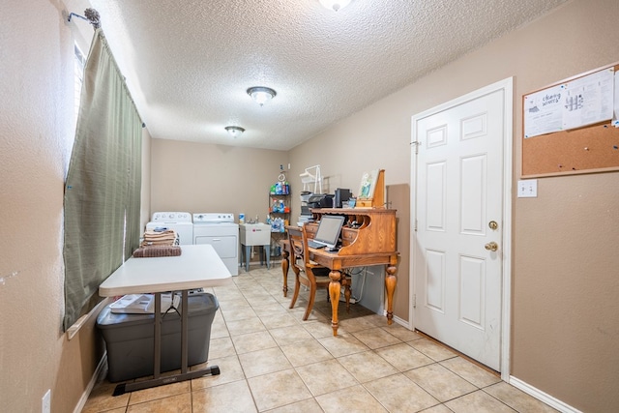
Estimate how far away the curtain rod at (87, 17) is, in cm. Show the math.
Edge pixels: (67, 17), (100, 25)
Real span ~ 17.4 cm
Apparent span = sqrt((100 - 67)**2 + (25 - 17)**2) = 34 px
Focal length ~ 290 px
Distance from the camera = focal length * real span / apparent span = 290 * 17.4 / 34 = 148.4 cm
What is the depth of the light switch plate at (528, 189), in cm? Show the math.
Edge pixels: (517, 188), (537, 188)
Real span ~ 12.5 cm
Apparent span = 537 - 517 = 20 px
Distance from the camera = focal length * real span / apparent span = 290 * 12.5 / 20 = 181.2 cm
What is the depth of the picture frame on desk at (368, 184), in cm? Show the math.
Edge pixels: (372, 170), (366, 199)
Real span ~ 30.4 cm
Apparent span = sqrt((372 - 366)**2 + (199 - 170)**2) = 30 px
Distance from the camera = focal length * real span / apparent span = 290 * 30.4 / 30 = 293.9 cm
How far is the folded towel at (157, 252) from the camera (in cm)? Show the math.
Edge pixels: (133, 253), (181, 252)
Real span ~ 39.9 cm
Apparent span = sqrt((181 - 133)**2 + (253 - 252)**2) = 48 px
Distance from the camera = focal length * real span / apparent span = 290 * 39.9 / 48 = 241.1 cm
